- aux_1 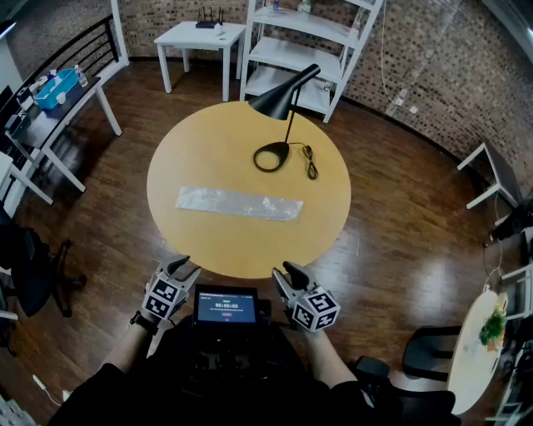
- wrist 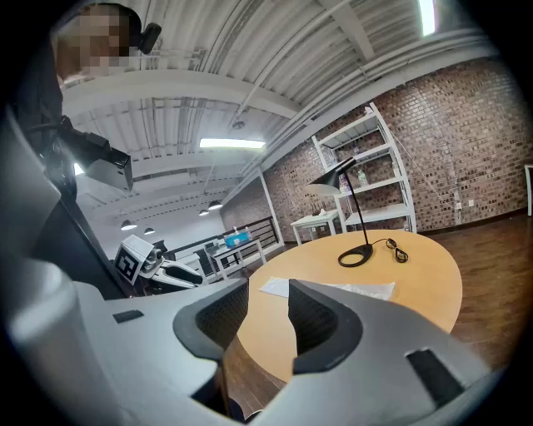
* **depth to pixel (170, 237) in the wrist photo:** 458 centimeters
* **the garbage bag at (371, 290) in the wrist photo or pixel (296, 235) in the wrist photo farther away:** Pixel (296, 235) in the wrist photo
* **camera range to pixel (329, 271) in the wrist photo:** 51 centimeters
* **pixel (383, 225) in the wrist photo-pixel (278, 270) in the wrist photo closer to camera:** Pixel (278, 270) in the wrist photo
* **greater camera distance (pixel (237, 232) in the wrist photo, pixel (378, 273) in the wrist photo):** Pixel (237, 232) in the wrist photo
